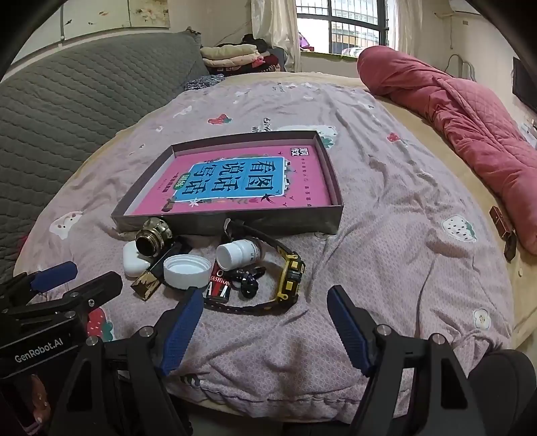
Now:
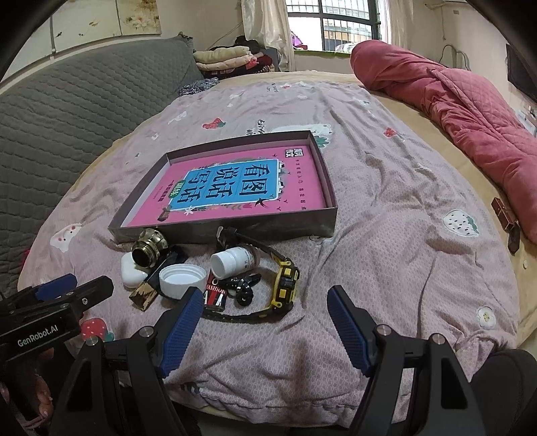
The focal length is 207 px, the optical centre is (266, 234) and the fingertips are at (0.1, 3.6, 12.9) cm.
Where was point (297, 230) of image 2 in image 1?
[303, 226]
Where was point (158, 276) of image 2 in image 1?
[162, 266]
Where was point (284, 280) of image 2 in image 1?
[291, 273]
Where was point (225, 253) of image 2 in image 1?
[232, 245]
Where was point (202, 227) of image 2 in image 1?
[208, 219]
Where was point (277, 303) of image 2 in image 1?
[283, 295]
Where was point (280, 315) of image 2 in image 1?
[285, 308]
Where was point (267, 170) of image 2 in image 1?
[273, 167]
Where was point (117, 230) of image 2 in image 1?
[120, 218]
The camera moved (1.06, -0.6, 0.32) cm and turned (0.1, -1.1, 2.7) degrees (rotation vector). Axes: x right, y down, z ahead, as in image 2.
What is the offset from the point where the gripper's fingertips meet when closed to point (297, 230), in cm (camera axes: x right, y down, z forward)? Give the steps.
Match in image 1: (303, 226)
Lens distortion: small
With the camera's turn undone = (303, 226) rotated by (-0.1, 1.1, -2.7) degrees = (307, 224)
Disparity in x = 307 - 297 = 10 px
Pixels from centre = 307 - 266 = 41 px
Depth = (focal length * move right - pixels from centre * move ahead) / disparity = (207 * 1.06 - 41 * 0.32) / 10 = (219.42 - 13.12) / 10 = 206.3 / 10 = 20.6 cm
Right of the camera = (x - centre x) * depth / focal length = (297 - 266) * 20.6 / 207 = 3.1 cm
Down from the camera = (y - centre y) * depth / focal length = (230 - 234) * 20.6 / 207 = -0.4 cm
Offset = (right, down, depth) - fingertips = (3.1, -0.4, 20.6) - (0.1, 3.6, 12.9) = (3.0, -4.0, 7.7) cm
Between the fingers? no
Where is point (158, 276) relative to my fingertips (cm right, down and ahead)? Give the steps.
Match in image 1: (162, 266)
Lens distortion: too large to triangulate
Depth: about 20.2 cm
Right of the camera: about -11.9 cm
Down from the camera: about 4.6 cm
Offset = (right, down, depth) - fingertips = (-11.9, 4.6, 20.2) - (0.1, 3.6, 12.9) = (-12.0, 1.0, 7.3) cm
Between the fingers? no
